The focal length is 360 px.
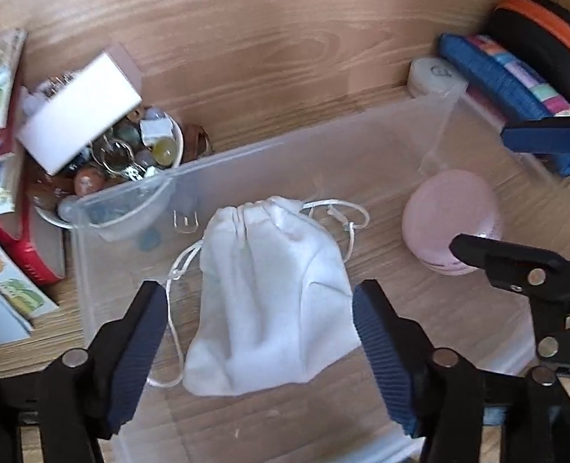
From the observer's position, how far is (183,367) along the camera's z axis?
0.186 m

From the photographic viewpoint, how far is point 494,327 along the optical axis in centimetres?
20.2

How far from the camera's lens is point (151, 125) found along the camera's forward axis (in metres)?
0.211

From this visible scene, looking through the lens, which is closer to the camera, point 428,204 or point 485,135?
point 428,204

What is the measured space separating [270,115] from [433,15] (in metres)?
0.202

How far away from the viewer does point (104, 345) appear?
0.081 m

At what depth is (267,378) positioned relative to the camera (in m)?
0.156

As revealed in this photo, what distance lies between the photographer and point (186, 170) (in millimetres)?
176

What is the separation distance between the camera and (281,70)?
277 millimetres

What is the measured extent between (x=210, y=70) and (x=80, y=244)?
170mm

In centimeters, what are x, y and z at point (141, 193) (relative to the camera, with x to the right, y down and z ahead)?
(-7.5, -1.9, 17.6)

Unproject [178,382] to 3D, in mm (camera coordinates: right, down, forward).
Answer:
(-58, 86, 182)

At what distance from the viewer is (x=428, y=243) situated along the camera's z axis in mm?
192

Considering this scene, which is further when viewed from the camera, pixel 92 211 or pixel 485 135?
pixel 485 135

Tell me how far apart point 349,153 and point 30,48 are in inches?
8.84

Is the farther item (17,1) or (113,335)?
(17,1)

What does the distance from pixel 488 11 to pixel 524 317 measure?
33.8 cm

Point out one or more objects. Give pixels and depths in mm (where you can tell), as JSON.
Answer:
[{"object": "white drawstring pouch", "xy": [274, 297], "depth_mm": 158}, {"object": "white box", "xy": [81, 111], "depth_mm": 159}, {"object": "wooden tabletop", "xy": [291, 12], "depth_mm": 240}, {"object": "clear plastic bin", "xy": [184, 460]}]
